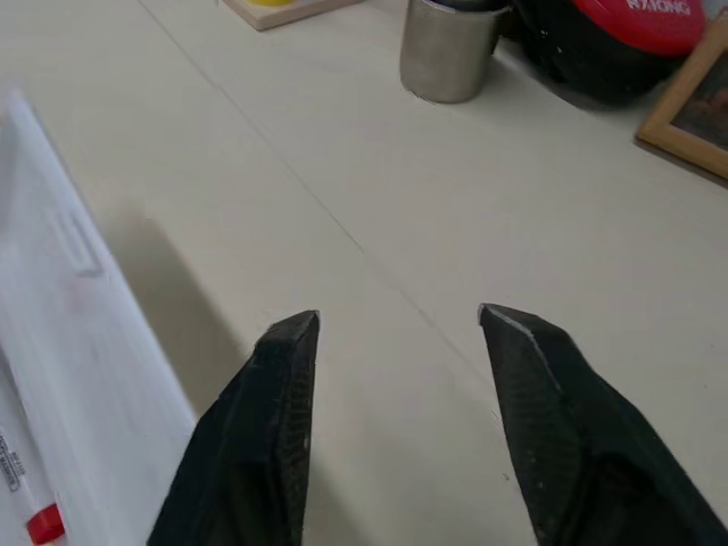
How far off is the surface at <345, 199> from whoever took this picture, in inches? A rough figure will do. 11 in
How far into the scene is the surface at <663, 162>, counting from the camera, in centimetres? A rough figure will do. 34 cm
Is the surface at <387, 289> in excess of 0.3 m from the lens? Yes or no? no
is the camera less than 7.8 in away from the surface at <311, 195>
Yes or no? no
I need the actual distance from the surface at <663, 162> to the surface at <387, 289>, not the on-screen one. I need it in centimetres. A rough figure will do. 26 cm
